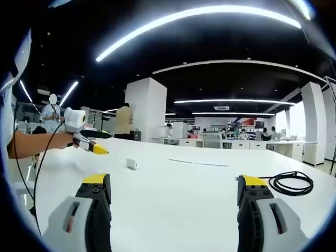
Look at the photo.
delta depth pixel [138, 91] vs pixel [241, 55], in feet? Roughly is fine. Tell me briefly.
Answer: About 5 ft further away.
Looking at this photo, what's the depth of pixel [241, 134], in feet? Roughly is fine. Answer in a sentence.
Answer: The depth is 15 ft.
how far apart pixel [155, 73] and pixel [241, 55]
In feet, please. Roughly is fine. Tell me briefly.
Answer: 8 ft or so.
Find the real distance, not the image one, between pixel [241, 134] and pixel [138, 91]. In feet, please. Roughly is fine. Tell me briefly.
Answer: Roughly 16 ft in a straight line.
